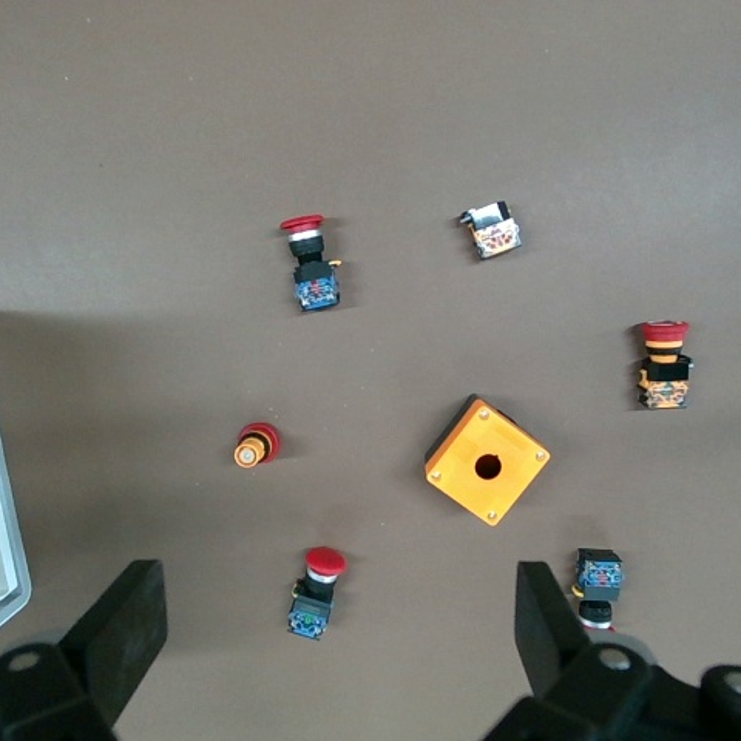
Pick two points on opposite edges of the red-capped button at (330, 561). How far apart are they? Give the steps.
Physical size ≈ 3.7 cm
Opposite edges: (306, 561), (346, 561)
Size in pixels = 346 - 306 = 40 px
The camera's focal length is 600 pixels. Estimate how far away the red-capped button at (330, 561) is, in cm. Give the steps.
Depth = focal length · physical size / size in pixels = 600 · 3.7 / 40 = 55.5 cm
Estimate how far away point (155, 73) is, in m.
0.51
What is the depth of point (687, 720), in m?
0.10
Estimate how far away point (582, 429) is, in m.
0.55
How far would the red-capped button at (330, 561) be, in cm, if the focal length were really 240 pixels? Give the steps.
Depth = focal length · physical size / size in pixels = 240 · 3.7 / 40 = 22.2 cm
